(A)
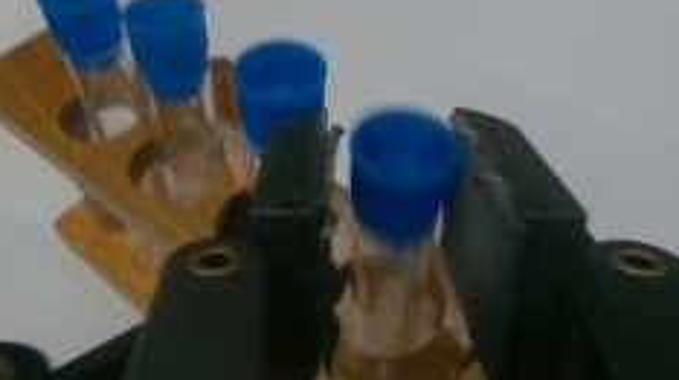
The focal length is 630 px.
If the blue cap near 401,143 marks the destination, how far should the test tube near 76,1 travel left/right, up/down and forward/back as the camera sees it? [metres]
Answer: 0.063 to the right, 0.029 down and 0.041 back
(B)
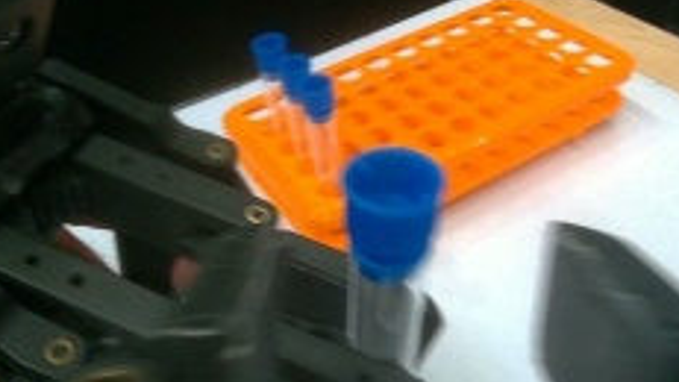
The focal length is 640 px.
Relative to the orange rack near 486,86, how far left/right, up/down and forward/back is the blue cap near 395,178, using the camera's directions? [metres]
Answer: 0.080 to the left, 0.088 down and 0.301 back
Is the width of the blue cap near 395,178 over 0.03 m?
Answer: no
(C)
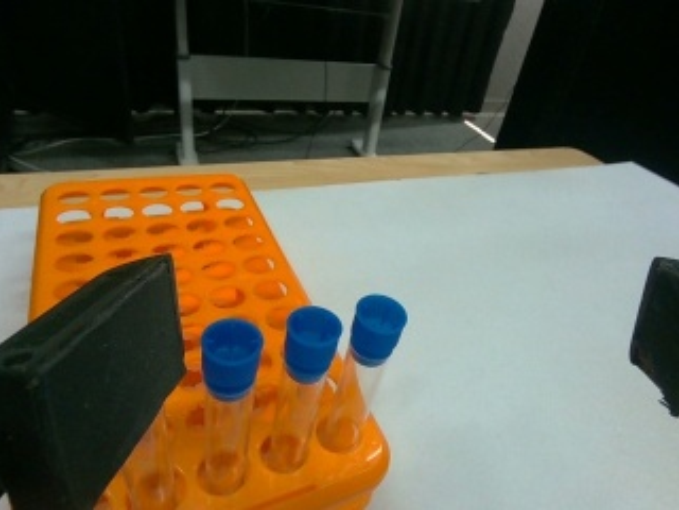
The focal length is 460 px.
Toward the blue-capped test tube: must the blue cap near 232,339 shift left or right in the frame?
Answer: right
